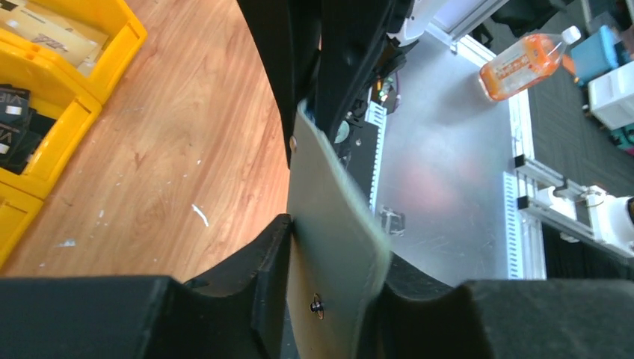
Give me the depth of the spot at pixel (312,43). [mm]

Roughly 121 millimeters from the viewpoint.

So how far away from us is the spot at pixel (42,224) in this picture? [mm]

Maybe 333 millimeters.

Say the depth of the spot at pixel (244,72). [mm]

The camera is 501 millimeters from the spot at pixel (244,72).

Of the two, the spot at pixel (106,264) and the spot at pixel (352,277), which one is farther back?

The spot at pixel (106,264) lies farther out.

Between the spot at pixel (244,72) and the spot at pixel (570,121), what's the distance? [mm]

About 3428 millimeters, straight-line.

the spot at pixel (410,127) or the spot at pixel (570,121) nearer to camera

The spot at pixel (410,127), it seems.

